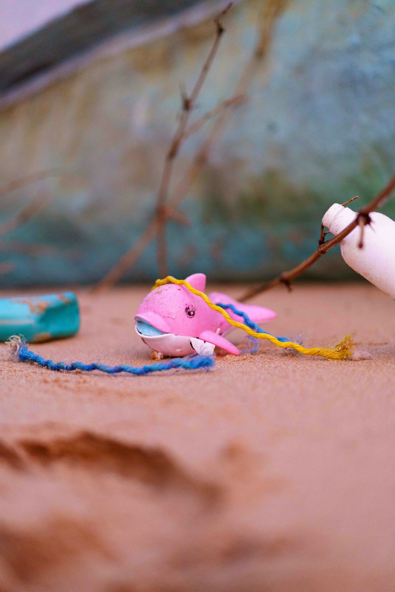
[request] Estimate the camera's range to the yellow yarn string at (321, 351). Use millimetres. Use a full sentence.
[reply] The camera sees the yellow yarn string at (321, 351) at a depth of 505 mm.
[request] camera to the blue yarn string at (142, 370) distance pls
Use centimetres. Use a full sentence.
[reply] From the viewpoint of this photo, the blue yarn string at (142, 370) is 47.3 cm away.
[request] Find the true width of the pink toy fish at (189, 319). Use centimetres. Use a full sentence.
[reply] The pink toy fish at (189, 319) is roughly 5.0 cm across.
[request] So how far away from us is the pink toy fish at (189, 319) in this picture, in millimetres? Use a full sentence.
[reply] The distance between the lens and the pink toy fish at (189, 319) is 515 mm.
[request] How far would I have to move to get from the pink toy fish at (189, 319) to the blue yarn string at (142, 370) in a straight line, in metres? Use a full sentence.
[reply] Going straight from the pink toy fish at (189, 319) to the blue yarn string at (142, 370) covers 0.058 m.
